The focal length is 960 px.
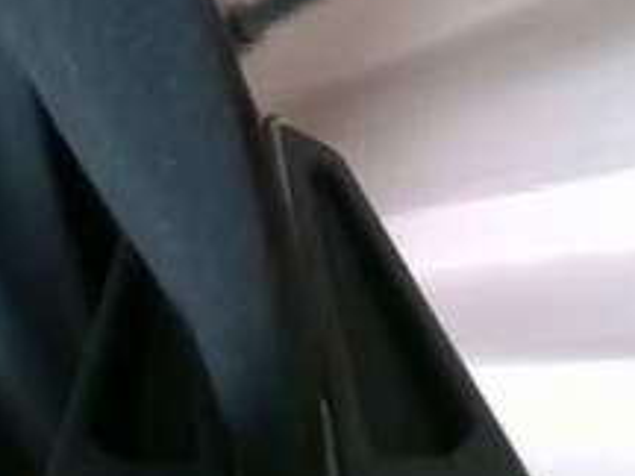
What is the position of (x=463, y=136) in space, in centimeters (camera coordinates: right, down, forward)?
(11.0, -8.1, 76.9)

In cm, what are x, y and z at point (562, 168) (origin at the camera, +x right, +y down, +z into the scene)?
(16.7, -4.9, 69.3)

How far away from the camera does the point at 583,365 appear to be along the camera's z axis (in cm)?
78.8

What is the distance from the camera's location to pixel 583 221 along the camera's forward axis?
72.3cm

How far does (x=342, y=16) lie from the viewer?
860mm

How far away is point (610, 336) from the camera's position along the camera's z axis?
0.760 metres

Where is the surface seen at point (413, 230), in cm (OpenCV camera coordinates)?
(7.8, -0.8, 84.2)

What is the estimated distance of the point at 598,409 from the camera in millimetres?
806

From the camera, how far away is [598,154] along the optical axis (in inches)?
26.35

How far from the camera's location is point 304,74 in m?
0.932

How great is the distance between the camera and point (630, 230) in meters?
0.708

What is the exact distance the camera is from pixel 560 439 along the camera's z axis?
858 mm
